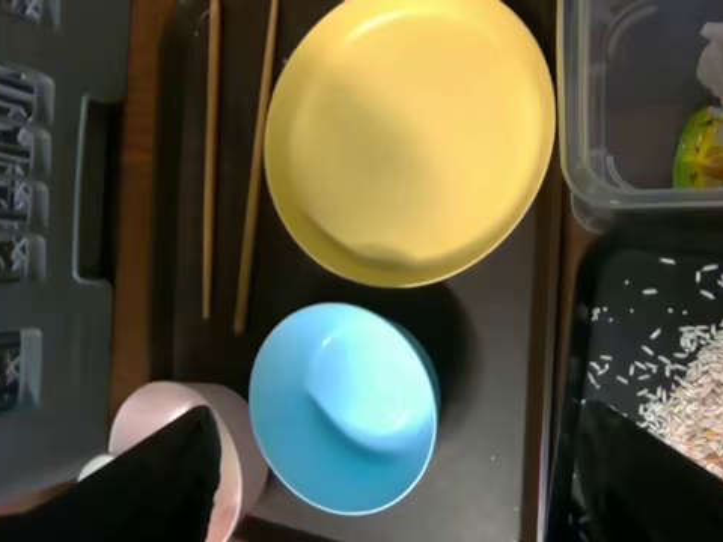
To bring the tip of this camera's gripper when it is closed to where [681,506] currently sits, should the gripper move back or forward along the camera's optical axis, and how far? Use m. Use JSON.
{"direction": "back", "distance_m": 0.033}

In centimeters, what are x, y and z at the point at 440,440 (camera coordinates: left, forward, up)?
(-4.9, 30.1, -10.5)

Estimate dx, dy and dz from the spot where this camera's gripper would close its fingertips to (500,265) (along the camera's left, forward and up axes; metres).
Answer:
(-0.077, 0.189, 0.038)

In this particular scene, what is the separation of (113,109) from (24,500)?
0.374 meters

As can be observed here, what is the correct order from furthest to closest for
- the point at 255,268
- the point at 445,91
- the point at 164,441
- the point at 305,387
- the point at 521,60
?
the point at 255,268 > the point at 305,387 > the point at 445,91 > the point at 521,60 > the point at 164,441

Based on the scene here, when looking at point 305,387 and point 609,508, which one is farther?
point 305,387

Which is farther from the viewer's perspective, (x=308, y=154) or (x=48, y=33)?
(x=48, y=33)

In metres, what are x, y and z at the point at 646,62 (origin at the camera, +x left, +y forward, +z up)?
(-0.152, 0.248, 0.111)

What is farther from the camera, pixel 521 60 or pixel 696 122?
pixel 521 60

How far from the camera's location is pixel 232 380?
1.218 ft

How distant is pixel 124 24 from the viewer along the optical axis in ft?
1.384

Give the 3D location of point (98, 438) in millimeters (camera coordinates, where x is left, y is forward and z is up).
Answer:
(225, 430, -144)

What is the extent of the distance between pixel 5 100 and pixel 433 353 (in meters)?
0.343

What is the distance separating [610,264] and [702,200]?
0.106 metres

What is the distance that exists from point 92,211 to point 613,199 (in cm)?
39.7

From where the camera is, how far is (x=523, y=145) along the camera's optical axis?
0.900 feet

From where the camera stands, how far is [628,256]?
10.01 inches

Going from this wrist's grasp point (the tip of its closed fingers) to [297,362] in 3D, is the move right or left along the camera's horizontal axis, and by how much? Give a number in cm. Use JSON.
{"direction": "left", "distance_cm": 4.7}

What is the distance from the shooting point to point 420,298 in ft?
1.004

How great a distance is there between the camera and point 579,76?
0.577 ft

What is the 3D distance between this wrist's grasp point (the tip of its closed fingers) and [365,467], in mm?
232

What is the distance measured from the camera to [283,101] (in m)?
0.332

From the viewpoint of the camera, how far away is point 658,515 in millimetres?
67

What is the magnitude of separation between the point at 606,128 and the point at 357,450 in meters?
0.246

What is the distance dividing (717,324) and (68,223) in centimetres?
44.6

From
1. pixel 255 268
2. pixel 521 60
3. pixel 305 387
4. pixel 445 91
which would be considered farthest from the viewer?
pixel 255 268

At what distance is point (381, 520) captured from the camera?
31.8 centimetres
